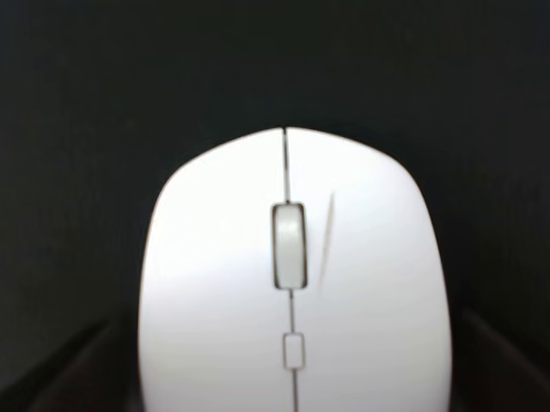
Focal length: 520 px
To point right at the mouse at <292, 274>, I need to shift 1 mm left and 27 mm up.
